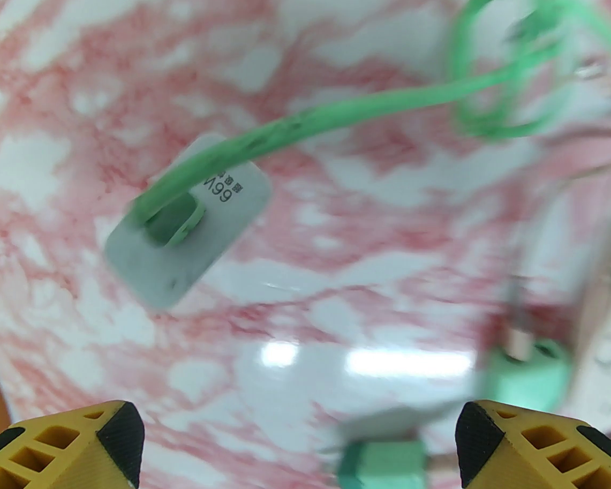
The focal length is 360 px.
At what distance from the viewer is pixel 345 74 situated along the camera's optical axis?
129 millimetres

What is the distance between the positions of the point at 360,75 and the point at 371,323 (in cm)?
10.5

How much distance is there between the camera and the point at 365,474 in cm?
15.2

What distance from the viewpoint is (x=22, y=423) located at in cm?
6.0

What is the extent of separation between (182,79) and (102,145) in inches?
2.09

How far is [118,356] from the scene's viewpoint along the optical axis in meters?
0.187

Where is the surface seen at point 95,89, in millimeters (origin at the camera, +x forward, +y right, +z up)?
(143, -103, 78)

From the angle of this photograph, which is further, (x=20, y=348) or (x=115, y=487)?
(x=20, y=348)

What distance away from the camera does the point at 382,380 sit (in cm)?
16.5

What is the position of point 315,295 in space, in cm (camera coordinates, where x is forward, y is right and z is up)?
(15.7, 0.4, -2.2)

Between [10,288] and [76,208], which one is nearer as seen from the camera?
[76,208]

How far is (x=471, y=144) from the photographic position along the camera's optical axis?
129mm

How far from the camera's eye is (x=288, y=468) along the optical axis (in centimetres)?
19.4

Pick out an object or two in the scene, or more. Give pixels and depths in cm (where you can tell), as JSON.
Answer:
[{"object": "grey-white plug", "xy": [187, 242], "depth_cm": 9.4}, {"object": "green cable", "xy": [349, 105]}]

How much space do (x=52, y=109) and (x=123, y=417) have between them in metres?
0.166

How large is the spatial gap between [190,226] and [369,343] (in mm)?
102

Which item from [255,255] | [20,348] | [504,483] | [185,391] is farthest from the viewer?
[20,348]

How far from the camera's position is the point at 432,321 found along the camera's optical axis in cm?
15.3
